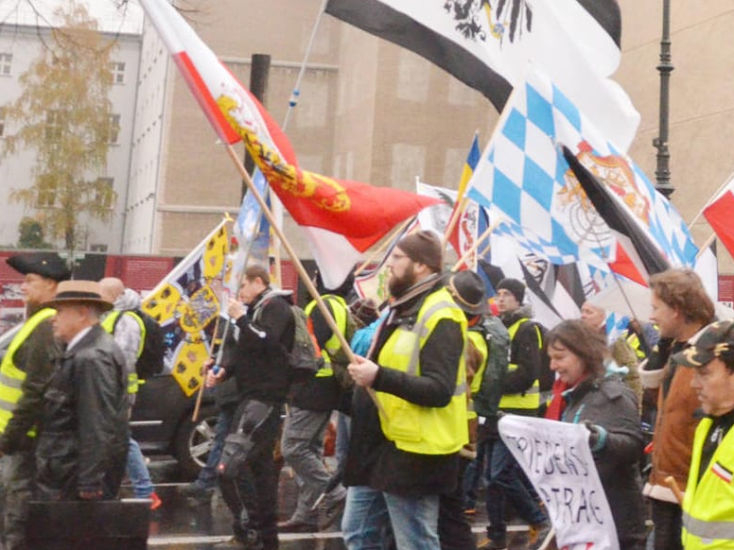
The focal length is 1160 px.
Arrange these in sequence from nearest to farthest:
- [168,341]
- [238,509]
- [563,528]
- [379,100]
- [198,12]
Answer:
[563,528] < [238,509] < [168,341] < [198,12] < [379,100]

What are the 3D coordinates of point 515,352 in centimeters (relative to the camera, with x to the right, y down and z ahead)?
(116, 61, 909)

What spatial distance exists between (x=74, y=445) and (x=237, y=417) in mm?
2943

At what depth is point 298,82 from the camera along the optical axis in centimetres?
586

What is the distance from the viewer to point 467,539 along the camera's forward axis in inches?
228

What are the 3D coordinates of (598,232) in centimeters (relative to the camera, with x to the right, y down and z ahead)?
(140, -26, 695)

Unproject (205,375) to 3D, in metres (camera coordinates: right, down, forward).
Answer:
(-1.49, 0.93, 10.82)

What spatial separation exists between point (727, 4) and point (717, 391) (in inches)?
1060

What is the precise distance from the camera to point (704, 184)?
96.0 feet

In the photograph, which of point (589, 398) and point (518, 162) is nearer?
point (589, 398)

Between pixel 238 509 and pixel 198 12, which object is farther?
pixel 198 12

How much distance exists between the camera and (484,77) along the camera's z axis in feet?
23.6

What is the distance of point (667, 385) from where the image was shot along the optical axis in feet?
16.2

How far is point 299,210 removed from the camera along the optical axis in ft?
18.3

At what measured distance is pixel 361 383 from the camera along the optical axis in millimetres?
4822

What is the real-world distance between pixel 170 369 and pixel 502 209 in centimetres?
548

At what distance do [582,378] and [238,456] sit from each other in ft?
10.6

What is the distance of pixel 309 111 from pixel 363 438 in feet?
130

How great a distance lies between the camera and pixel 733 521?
3.57 meters

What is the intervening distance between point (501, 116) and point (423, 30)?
800 mm

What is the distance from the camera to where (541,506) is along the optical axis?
9.86 meters

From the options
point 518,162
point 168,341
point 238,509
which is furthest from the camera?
point 168,341
